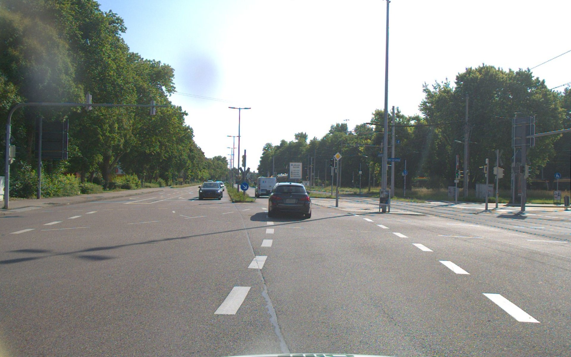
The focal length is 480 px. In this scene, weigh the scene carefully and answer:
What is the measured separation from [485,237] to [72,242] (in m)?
12.4

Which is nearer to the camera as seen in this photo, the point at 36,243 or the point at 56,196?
the point at 36,243

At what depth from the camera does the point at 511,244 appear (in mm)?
14106

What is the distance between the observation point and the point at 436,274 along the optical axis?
27.8 ft

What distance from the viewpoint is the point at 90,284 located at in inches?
284

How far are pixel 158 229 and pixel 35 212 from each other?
525 inches

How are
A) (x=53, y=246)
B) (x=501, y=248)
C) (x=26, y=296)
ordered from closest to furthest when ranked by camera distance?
(x=26, y=296) < (x=53, y=246) < (x=501, y=248)

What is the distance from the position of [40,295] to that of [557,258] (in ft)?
35.0

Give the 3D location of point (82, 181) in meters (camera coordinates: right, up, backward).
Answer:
(-21.37, -0.62, -49.32)

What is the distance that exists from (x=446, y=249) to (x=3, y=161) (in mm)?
28641

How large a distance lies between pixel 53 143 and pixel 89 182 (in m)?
20.2

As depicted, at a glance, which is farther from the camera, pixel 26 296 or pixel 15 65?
pixel 15 65

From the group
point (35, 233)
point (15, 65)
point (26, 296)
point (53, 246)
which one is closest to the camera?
point (26, 296)

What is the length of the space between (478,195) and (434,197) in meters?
5.45

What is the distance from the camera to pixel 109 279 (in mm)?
7603

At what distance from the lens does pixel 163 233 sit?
14.4 meters

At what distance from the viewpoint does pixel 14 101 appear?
2671cm

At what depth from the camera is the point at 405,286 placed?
745 centimetres

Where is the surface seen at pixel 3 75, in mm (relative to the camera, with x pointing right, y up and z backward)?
(-16052, 5342, -26890)

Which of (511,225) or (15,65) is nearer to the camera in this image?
(511,225)

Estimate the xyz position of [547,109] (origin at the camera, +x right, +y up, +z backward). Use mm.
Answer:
(36706, 9025, -68366)

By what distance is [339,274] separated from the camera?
8.31 meters

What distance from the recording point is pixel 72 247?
36.5 ft
